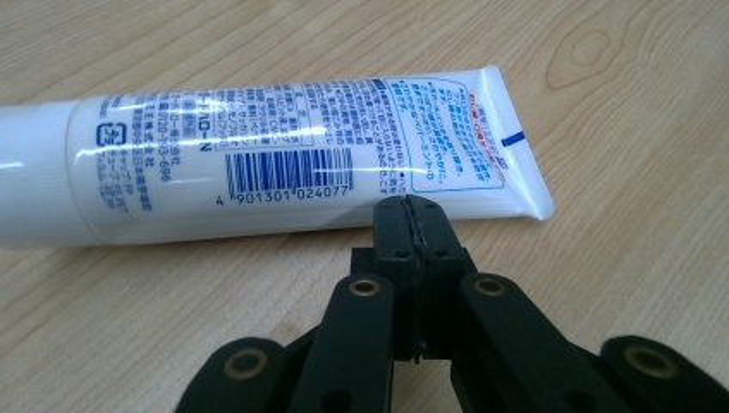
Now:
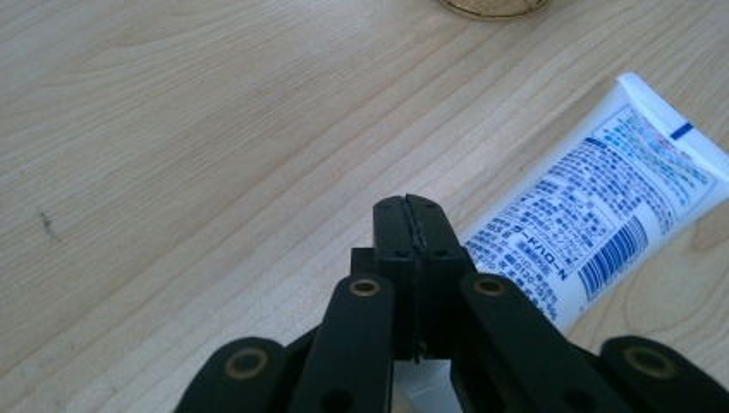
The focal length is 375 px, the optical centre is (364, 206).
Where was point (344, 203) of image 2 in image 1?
hidden
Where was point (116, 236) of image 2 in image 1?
out of view
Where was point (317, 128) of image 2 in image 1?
[64, 70]
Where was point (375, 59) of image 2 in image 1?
[148, 0]
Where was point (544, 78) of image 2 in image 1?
[333, 17]
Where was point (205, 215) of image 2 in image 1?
out of view
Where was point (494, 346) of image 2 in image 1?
on the gripper
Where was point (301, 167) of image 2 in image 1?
hidden
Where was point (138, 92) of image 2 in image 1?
out of view
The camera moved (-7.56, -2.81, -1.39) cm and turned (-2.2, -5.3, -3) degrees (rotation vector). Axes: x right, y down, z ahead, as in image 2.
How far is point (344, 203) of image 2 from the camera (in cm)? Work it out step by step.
In image 1: hidden, so can't triangulate
Depth ~ 14.8 cm
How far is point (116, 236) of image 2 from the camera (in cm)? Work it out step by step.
In image 1: out of view, so can't triangulate
Depth ~ 14.4 cm
